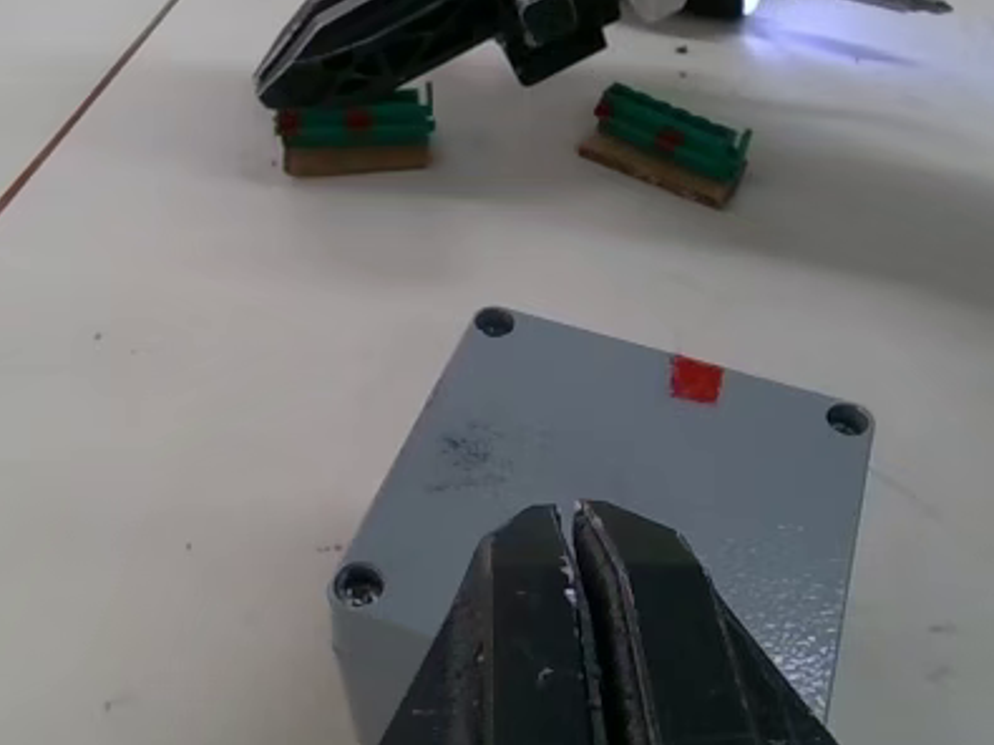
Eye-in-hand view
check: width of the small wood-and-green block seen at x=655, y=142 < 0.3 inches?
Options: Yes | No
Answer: No
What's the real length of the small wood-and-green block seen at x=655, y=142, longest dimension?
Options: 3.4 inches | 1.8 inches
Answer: 1.8 inches
